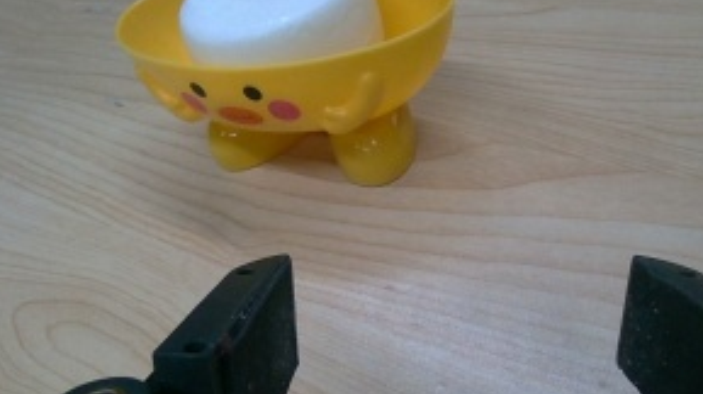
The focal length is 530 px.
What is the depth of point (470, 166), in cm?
19.3
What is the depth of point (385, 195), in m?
0.193
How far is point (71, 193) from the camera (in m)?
0.230
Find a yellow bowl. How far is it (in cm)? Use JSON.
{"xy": [339, 96], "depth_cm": 15.8}
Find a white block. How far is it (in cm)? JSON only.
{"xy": [254, 23], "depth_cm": 15.7}
